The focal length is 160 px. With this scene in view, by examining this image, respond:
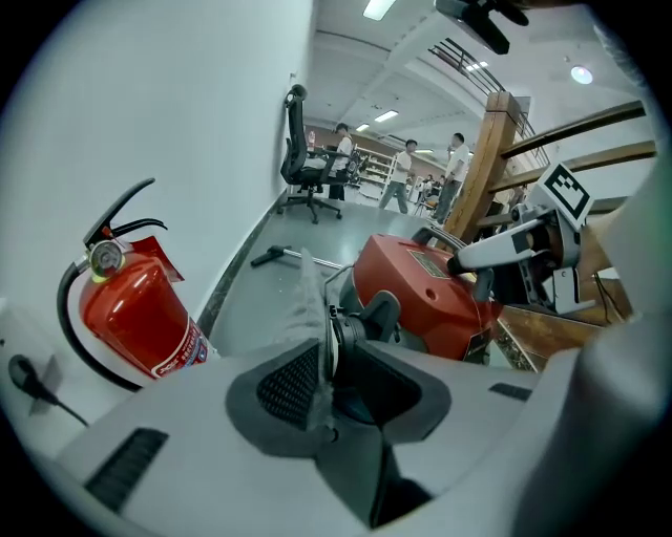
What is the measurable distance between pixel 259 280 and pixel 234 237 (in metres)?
0.23

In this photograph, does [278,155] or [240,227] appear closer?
[240,227]

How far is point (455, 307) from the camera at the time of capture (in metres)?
0.13

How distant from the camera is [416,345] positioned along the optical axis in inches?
5.28

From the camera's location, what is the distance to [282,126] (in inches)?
44.27

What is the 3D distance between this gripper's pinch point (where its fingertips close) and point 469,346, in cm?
12.4

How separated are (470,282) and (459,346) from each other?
96 mm

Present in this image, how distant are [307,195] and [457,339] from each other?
1.71m

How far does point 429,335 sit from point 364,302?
0.08 m

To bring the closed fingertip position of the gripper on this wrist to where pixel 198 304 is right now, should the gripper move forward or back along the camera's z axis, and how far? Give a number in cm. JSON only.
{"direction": "forward", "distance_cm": 27.5}

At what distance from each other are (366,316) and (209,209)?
21.58 inches

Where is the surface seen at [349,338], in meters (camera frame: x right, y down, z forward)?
(0.012, 0.062, 0.126)

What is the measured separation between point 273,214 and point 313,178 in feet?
1.62

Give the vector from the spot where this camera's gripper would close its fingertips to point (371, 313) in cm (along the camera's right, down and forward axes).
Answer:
(2.4, -1.1, 2.5)

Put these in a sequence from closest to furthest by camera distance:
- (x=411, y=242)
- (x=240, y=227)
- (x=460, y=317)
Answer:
(x=460, y=317), (x=411, y=242), (x=240, y=227)

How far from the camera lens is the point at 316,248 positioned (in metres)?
1.03

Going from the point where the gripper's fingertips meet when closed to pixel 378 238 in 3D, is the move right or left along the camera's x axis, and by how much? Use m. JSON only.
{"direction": "right", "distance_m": 0.050}

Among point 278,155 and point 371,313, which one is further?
point 278,155

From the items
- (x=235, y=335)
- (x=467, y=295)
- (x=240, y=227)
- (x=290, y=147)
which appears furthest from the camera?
(x=290, y=147)

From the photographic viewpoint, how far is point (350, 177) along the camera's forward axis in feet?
4.50

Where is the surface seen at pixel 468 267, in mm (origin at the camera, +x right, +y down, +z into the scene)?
(140, 3, 137)

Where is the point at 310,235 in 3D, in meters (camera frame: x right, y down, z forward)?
(-0.187, -0.223, 1.169)

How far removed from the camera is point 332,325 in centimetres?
13.7

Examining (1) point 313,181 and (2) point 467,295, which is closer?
(2) point 467,295

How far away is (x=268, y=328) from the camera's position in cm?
50.0

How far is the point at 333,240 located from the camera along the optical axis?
3.857 ft

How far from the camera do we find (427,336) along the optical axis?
13.1 cm
